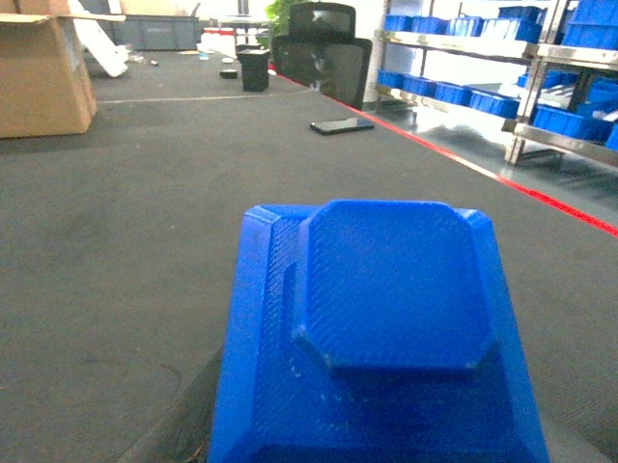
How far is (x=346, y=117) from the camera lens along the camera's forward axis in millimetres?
1171

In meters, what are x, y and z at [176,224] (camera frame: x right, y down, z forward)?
(-0.212, -0.025, 0.581)

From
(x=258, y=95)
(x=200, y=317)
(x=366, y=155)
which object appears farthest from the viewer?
(x=258, y=95)

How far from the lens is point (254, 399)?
0.202ft

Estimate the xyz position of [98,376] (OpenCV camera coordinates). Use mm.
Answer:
(-193, 119, 340)

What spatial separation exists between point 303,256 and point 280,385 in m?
0.021

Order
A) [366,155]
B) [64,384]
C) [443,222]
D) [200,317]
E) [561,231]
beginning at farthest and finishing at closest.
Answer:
[366,155]
[561,231]
[200,317]
[64,384]
[443,222]

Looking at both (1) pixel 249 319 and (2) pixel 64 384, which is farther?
(2) pixel 64 384

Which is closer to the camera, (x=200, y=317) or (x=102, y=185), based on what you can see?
(x=200, y=317)

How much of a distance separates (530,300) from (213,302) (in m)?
0.363

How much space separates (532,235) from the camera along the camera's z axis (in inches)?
23.28

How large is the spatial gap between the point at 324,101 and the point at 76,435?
1.255 m

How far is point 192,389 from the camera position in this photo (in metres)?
0.073

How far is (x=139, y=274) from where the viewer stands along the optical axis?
47.1 cm

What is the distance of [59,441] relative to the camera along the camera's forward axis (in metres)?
0.290

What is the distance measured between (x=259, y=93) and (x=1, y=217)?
104.7 centimetres

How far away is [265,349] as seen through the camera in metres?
0.065

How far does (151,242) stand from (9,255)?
17.1 cm

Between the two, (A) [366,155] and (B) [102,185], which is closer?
(B) [102,185]

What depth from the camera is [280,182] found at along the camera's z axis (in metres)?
0.736

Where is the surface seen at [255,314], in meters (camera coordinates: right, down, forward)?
(-0.011, 0.013, 0.068)

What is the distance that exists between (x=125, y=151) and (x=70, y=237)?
36.9 cm

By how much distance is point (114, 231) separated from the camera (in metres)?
0.557
